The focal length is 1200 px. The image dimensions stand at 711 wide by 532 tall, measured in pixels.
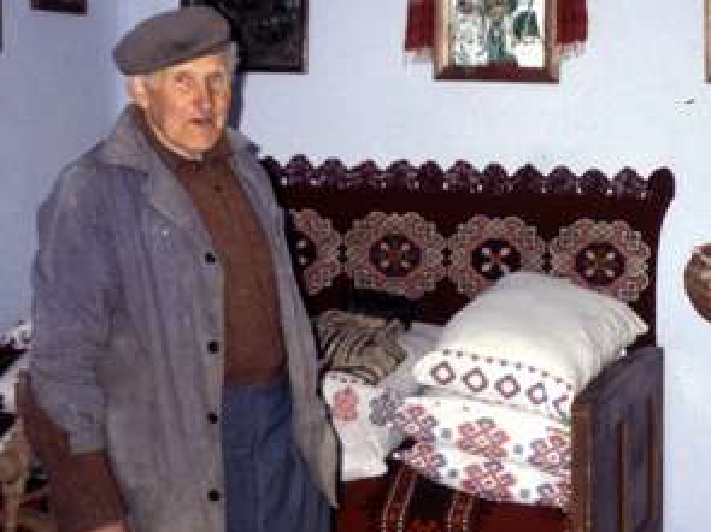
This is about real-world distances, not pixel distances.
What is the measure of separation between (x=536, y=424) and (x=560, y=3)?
5.35 ft

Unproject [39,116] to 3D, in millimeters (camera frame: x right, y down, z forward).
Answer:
(-1061, -507, 4117)

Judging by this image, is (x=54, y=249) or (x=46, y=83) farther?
(x=46, y=83)

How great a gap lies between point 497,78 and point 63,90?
4.98ft

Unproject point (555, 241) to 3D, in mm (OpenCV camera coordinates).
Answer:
(692, -83, 4104)

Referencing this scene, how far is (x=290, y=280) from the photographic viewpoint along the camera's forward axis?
2652 mm

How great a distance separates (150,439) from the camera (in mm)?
2433

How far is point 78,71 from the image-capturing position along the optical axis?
4327mm

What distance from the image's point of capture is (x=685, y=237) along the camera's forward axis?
161 inches

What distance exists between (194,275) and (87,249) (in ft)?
0.71

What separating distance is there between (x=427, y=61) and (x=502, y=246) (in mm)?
730

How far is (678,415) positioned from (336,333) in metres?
1.28

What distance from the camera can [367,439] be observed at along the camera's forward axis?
344cm

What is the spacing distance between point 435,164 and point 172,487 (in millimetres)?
2118

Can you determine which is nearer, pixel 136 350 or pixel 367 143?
pixel 136 350

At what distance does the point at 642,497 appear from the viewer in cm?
381

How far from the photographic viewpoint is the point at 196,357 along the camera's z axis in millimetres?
2440

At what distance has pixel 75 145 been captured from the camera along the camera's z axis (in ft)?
14.2

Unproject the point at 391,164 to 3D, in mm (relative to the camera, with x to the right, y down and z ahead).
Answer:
(132, -368, 4337)

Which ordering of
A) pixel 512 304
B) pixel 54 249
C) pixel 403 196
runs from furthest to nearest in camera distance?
pixel 403 196
pixel 512 304
pixel 54 249

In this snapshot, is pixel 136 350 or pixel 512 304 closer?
pixel 136 350

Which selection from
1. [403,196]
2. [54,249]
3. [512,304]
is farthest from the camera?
[403,196]

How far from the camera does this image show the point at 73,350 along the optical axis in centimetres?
236
